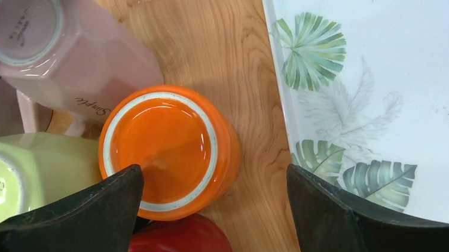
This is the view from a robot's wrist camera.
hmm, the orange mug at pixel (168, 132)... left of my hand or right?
left

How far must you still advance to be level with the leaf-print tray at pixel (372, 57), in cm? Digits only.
11.1

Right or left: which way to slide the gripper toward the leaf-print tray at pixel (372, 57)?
right

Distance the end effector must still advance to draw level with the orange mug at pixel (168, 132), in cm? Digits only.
2.0

